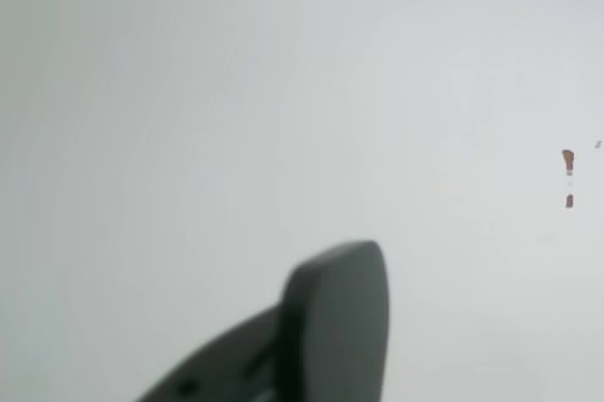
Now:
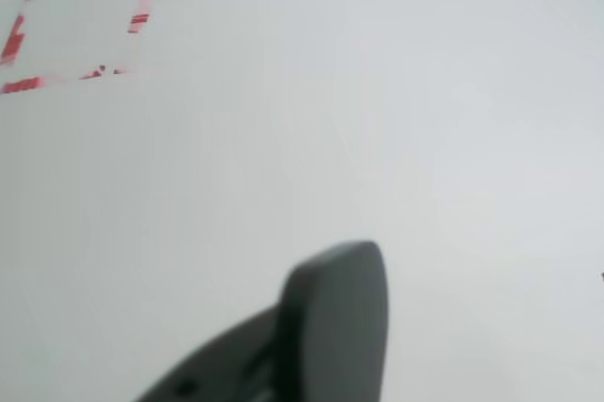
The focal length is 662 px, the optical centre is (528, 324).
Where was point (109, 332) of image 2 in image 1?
[67, 216]
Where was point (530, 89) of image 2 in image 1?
out of view
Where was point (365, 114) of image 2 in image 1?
[326, 0]
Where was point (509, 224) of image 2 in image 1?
[472, 105]
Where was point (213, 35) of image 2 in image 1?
out of view
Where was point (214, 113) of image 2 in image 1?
[171, 1]
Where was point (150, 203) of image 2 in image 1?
[106, 90]
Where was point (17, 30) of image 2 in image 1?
out of view
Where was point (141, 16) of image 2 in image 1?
out of view
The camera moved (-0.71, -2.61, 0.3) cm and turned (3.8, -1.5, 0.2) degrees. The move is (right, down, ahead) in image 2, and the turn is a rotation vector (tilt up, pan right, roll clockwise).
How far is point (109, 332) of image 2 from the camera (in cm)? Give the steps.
Same point in image 1: (67, 216)
Lens distortion: small
Corrected for the turn = (67, 216) rotated by (-3.8, 1.5, -0.2) degrees = (96, 264)
Parallax in y = 264 - 332 = -68 px
Pixels from centre = 264 - 324 = -60 px
Depth = (focal length × move down - pixels from centre × move ahead) / parallax = (662 × (-2.61) - (-60) × 0.3) / (-68) = (-1727.82 - (-18)) / (-68) = -1709.82 / (-68) = 25.1 cm
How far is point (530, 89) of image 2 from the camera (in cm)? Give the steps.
Same point in image 1: out of view, so can't triangulate
Depth ≈ 27.0 cm
